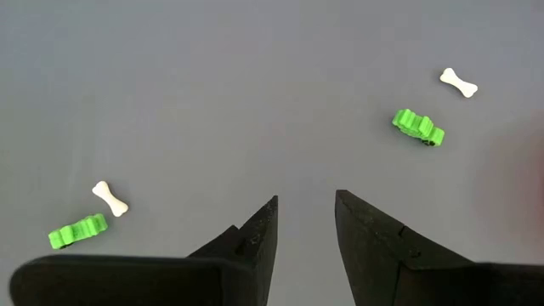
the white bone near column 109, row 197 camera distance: 6.8 inches.
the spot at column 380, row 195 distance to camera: 7.2 inches.
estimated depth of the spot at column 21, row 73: 7.0 inches.
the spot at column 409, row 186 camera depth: 7.3 inches.
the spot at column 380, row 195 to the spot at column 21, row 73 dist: 9.9 inches.
